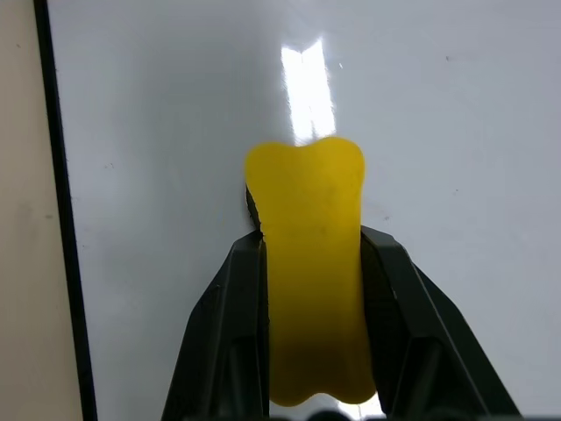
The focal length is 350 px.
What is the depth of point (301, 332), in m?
0.080
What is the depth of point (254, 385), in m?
0.065
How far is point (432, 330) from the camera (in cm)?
6.1
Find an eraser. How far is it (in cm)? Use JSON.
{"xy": [308, 264], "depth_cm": 8.2}
